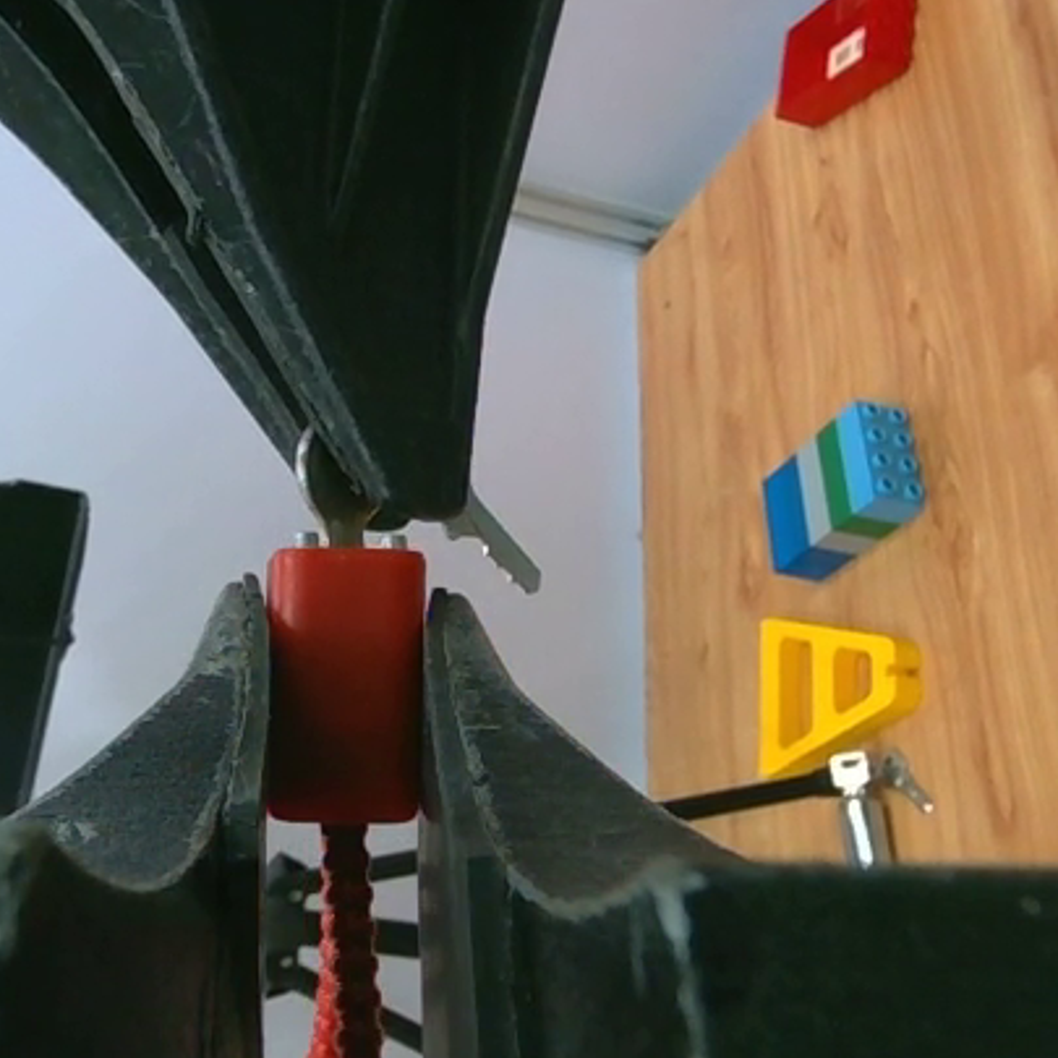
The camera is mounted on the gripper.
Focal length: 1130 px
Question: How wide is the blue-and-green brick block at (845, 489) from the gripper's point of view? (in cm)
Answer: 6.6 centimeters

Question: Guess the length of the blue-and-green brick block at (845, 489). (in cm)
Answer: 10.1 centimeters

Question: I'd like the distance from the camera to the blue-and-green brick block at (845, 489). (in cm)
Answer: 61.6 centimeters

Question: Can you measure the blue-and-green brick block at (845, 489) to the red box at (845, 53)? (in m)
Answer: 0.296 meters

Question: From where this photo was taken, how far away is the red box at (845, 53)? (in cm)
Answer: 71.4 centimeters

